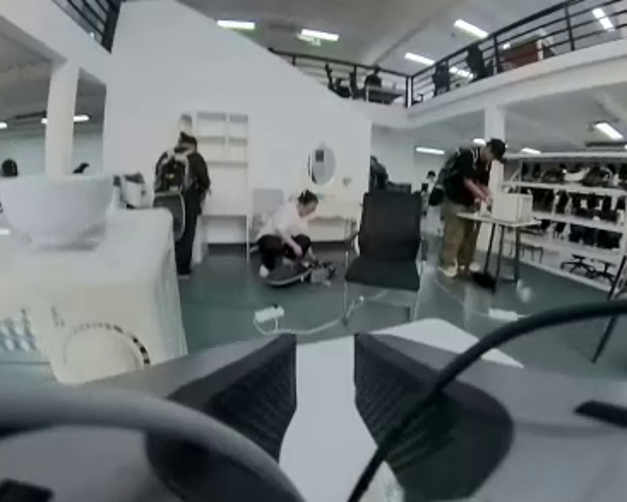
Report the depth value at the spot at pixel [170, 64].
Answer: 2.66 m
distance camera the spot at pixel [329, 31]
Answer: 6.21 m
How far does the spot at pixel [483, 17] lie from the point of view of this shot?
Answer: 4.04 m
